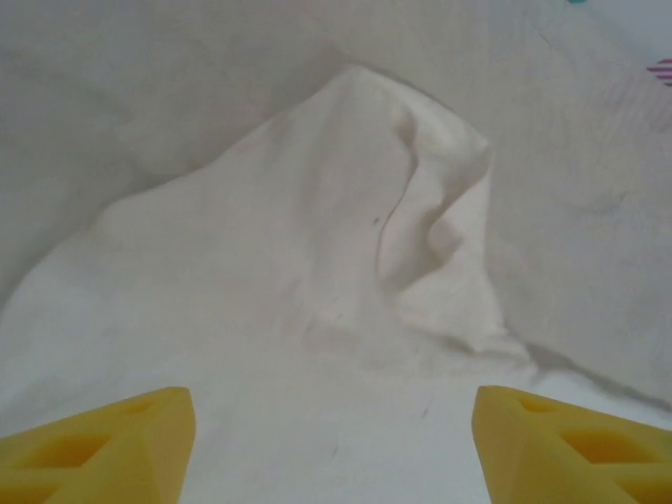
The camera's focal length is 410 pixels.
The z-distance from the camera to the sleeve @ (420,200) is 22.6 cm.
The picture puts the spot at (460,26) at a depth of 25.2 cm.
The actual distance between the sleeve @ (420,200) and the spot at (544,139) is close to 11.3 cm.
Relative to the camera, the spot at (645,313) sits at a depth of 29.3 cm.
